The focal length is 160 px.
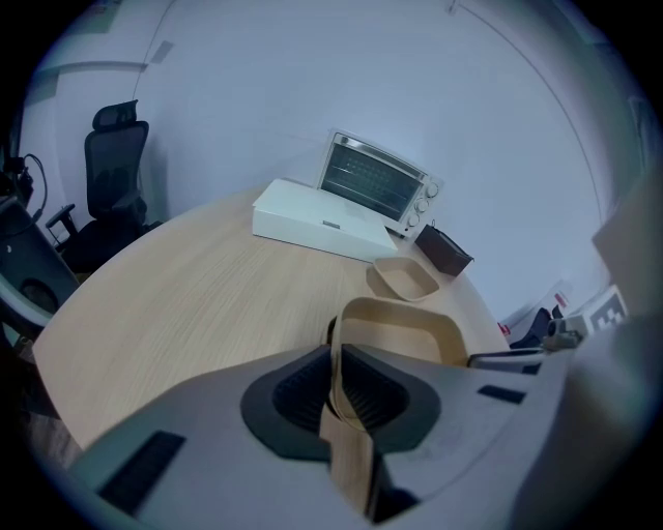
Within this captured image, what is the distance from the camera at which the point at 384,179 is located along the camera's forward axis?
48.1 cm

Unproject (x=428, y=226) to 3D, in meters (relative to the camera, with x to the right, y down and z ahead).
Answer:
(0.395, -0.168, 0.585)

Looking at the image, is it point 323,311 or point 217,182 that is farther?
point 217,182

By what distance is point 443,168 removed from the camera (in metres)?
0.599

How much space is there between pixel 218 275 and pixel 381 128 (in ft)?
2.728

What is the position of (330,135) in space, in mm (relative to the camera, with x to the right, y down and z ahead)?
(-9, -419, 410)

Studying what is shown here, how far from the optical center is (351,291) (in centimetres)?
27.8

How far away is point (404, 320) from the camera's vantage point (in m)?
0.166

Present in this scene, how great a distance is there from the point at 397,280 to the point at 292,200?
308 mm

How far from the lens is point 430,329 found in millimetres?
170

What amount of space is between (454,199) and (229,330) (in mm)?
1018

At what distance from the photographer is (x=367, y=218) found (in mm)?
408

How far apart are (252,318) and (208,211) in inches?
12.05

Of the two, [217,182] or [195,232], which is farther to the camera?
[217,182]

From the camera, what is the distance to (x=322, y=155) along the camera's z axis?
1.499 feet

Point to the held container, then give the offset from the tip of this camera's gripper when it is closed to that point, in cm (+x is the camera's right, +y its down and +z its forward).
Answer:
(399,332), offset (6.7, 2.3, 5.2)

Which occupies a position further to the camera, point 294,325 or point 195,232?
point 195,232

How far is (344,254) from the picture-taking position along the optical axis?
34.7 centimetres
